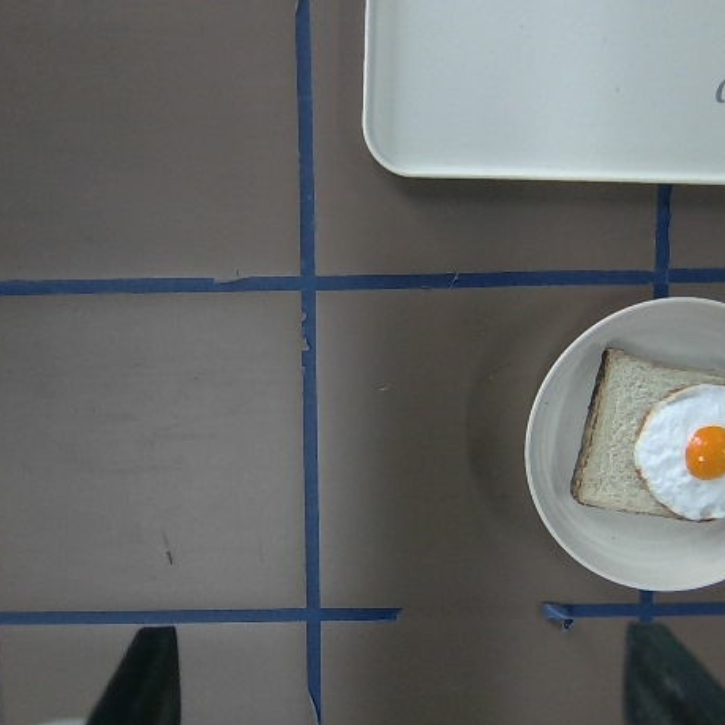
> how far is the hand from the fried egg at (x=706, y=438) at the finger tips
397 millimeters.
